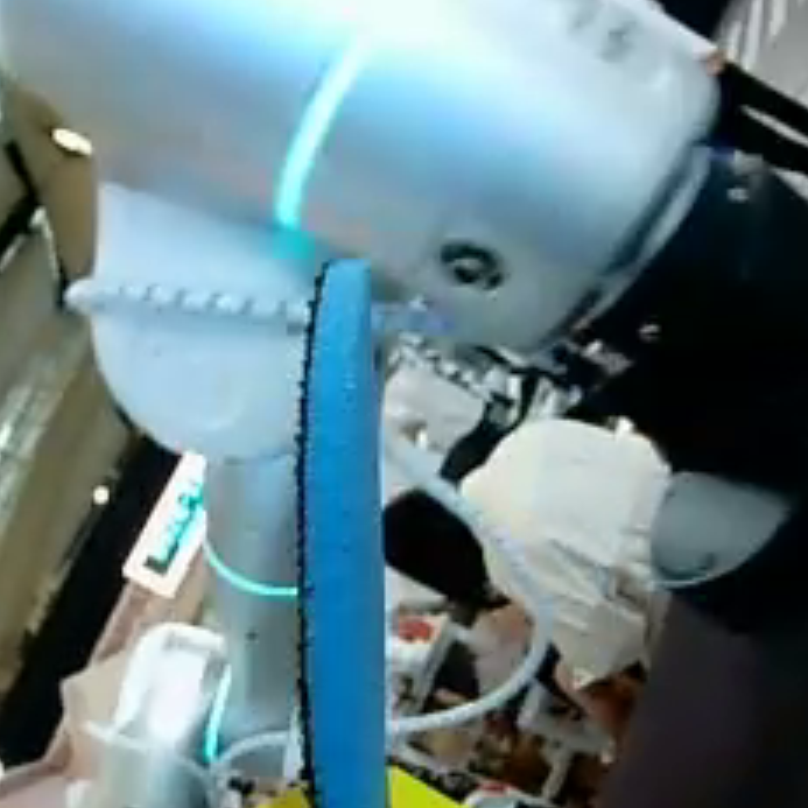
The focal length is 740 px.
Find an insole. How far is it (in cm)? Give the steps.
Location: (341, 659)
Edge pixels: (306, 740), (390, 737)
Apparent size = sqrt((390 - 306)**2 + (740 - 737)**2) = 84 px
Physical size ~ 1.0 cm
Distance = focal length * physical size / apparent size = 740 * 1.0 / 84 = 8.8 cm
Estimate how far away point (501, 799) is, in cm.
144.5
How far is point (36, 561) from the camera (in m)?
6.658
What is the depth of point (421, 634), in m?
2.799
